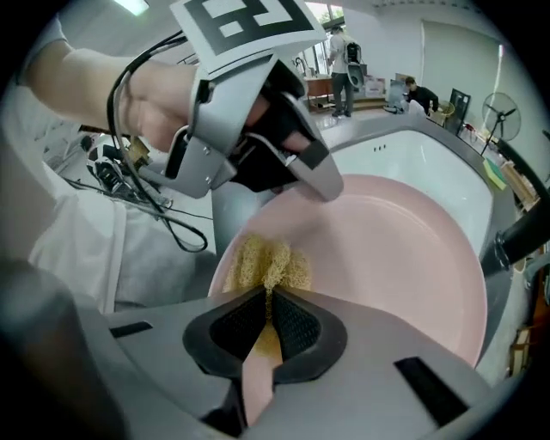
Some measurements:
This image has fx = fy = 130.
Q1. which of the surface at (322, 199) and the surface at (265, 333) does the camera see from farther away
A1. the surface at (322, 199)

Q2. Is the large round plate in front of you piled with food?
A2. No, there is no food on the plate.

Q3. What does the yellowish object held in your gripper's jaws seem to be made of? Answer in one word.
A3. Sponge

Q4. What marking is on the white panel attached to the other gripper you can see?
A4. A black-and-white square marker pattern

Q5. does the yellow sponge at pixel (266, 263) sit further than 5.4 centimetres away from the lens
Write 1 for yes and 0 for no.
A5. 1

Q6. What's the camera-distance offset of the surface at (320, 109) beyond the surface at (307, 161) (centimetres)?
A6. 214.3 centimetres

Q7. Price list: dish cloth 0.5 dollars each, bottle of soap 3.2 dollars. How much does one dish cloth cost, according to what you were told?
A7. One dish cloth costs 0.5 dollars.

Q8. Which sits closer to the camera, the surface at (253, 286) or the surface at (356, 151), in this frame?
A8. the surface at (253, 286)

